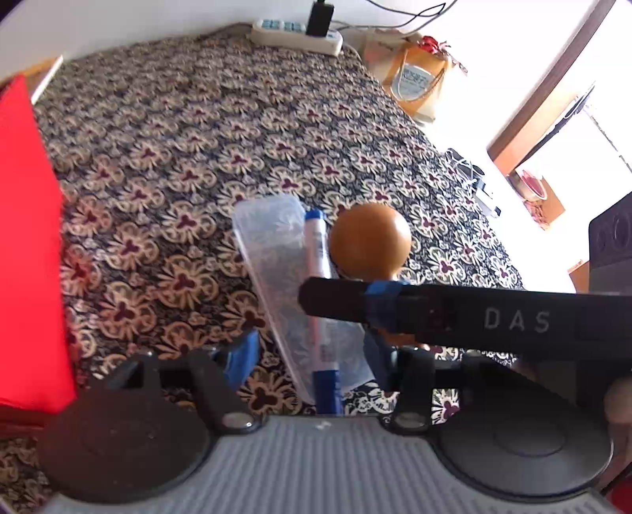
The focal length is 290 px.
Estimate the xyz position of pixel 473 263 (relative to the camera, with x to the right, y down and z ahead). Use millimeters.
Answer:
(152, 0, 275)

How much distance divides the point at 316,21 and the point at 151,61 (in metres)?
0.278

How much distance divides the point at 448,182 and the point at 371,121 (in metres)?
0.127

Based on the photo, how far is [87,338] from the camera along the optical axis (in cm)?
13.9

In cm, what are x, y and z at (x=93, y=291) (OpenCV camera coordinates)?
(-16.0, 2.0, 15.6)

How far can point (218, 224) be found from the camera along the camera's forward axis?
212 millimetres

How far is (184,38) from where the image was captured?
0.370m

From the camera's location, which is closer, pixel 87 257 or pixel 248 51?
pixel 87 257

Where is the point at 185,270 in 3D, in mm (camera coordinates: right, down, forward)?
(-97, 5, 187)

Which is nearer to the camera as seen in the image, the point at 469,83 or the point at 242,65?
the point at 242,65

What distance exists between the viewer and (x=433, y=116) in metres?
0.638

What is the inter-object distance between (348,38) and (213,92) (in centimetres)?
40.3

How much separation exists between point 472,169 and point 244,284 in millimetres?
605

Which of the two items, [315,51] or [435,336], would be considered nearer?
[435,336]

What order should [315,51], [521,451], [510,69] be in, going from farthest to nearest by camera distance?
[510,69] → [315,51] → [521,451]

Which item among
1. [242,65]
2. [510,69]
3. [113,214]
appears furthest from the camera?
[510,69]

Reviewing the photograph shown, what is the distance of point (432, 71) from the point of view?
0.512 m

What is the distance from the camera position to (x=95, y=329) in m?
0.145

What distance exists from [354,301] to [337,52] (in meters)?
0.509

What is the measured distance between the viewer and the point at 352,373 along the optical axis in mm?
179

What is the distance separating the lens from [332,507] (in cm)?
3.7

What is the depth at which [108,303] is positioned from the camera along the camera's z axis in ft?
0.512

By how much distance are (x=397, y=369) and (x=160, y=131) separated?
0.976ft
